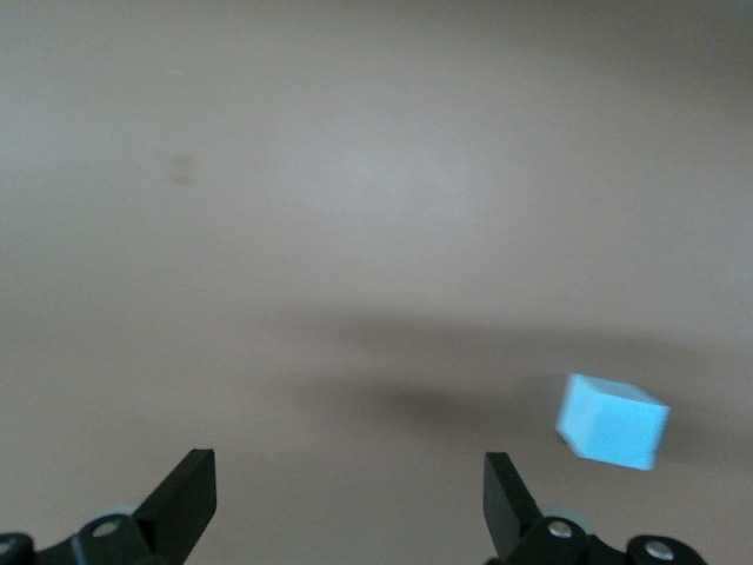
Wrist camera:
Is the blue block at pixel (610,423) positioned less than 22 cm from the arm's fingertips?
No.
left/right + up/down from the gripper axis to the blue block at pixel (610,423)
Right by 21.3 cm, down by 7.8 cm.
